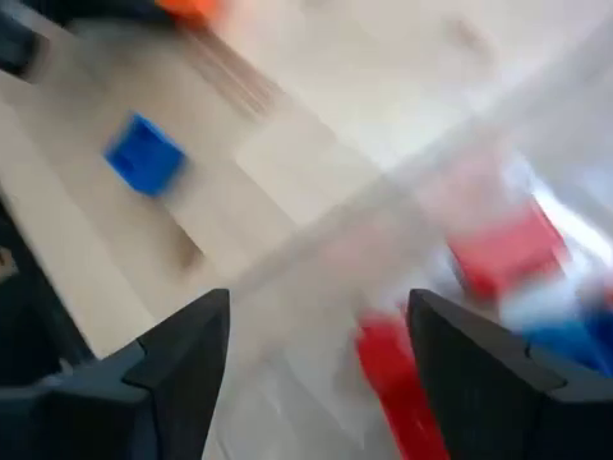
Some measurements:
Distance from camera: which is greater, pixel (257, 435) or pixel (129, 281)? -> Pixel (129, 281).
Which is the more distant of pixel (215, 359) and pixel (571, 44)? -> Pixel (571, 44).
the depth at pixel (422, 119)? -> 19.7 centimetres.
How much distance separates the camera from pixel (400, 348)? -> 15.1 centimetres.
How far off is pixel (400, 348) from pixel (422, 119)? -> 10.7 centimetres.
